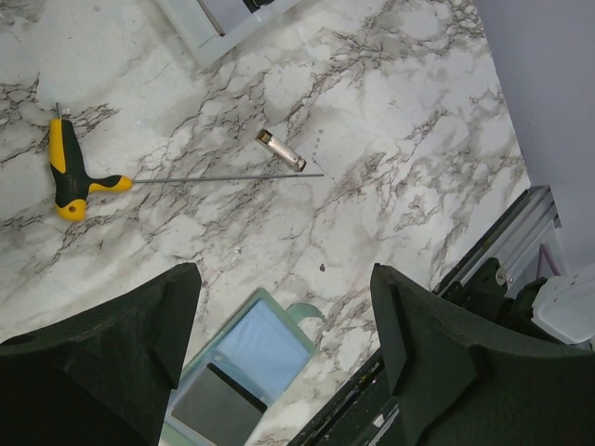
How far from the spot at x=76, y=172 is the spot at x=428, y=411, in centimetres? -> That's roughly 29.2 centimetres.
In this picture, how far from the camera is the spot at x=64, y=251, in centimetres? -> I'd estimate 28.8 centimetres.
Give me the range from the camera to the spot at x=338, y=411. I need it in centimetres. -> 44.0 centimetres.
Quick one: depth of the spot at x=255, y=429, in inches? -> About 14.9 inches.
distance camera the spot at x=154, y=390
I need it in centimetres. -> Estimated at 10.4 centimetres.
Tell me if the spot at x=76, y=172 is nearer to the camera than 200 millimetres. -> no
